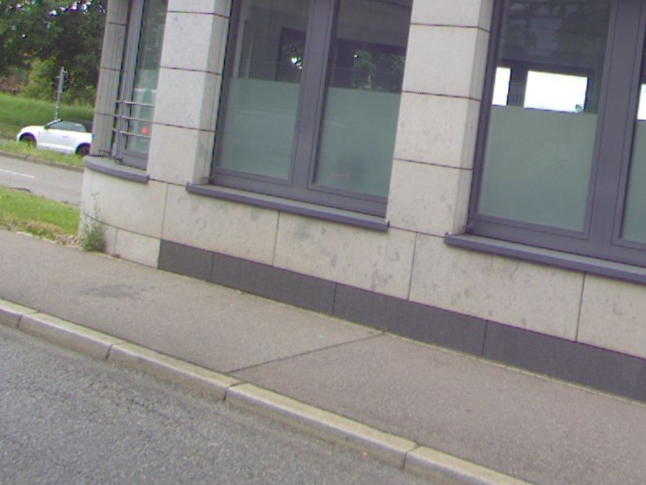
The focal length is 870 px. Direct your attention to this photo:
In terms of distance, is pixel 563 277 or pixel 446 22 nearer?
pixel 563 277

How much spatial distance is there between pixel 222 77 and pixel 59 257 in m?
2.18

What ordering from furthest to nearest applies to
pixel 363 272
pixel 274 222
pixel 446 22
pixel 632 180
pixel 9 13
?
1. pixel 9 13
2. pixel 274 222
3. pixel 363 272
4. pixel 446 22
5. pixel 632 180

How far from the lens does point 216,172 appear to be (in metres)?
8.02

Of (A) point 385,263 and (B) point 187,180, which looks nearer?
(A) point 385,263

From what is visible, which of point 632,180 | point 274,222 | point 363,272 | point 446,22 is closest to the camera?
point 632,180

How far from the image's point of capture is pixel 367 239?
6.75 m

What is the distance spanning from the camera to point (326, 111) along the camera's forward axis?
7.29m

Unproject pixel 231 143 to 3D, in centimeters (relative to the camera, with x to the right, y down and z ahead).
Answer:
(-82, -88, 811)

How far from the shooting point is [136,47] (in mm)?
8971

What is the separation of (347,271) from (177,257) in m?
1.88

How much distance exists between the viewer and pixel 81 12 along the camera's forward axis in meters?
43.7

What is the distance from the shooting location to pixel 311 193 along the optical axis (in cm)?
734

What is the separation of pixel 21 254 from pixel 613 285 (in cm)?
530

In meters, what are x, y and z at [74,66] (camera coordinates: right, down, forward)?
(-13.20, -9.16, 48.28)

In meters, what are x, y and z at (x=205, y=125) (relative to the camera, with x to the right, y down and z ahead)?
(-1.03, -1.01, 7.89)

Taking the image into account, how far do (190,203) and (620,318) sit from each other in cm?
401

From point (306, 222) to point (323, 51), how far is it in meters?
1.39

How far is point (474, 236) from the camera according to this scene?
6.46m

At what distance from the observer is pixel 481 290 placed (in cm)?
614

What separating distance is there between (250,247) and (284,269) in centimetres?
41

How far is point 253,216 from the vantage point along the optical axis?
294 inches
